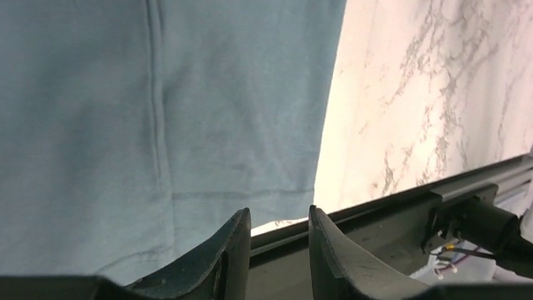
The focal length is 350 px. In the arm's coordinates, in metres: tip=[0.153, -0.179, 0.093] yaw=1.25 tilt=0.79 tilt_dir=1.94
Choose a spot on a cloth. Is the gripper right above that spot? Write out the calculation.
Cloth: at (162, 88)
Where the gripper would land: (192, 161)
Offset right in the picture: about -0.013 m
Offset up in the picture: about 0.046 m
Picture right, in the arm's axes = (cos(yaw), sin(yaw)) = (cos(1.25), sin(1.25)) = (0.315, 0.949)
Picture up, in the arm's axes = (-sin(yaw), cos(yaw)) = (-0.949, 0.315)
Move = offset right * picture right + offset up * picture up = -0.013 * (0.315, 0.949) + 0.046 * (-0.949, 0.315) = (-0.048, 0.002) m
Target = tip + move = (0.153, -0.179) + (-0.048, 0.002) = (0.105, -0.177) m
Length of the move = sqrt((-0.048)^2 + 0.002^2) = 0.048 m
Lined up (within 0.02 m)? 0.048 >= 0.02, so no
